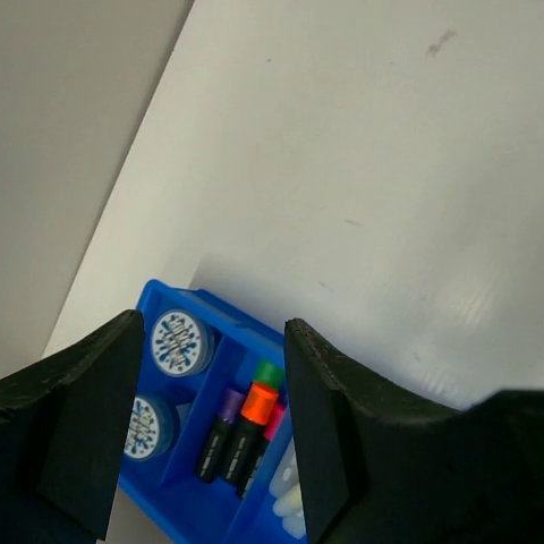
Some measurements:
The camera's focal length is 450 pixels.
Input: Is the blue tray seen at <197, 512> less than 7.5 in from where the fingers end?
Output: no
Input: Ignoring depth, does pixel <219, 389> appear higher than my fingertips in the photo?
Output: no
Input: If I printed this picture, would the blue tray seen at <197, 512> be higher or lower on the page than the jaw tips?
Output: lower
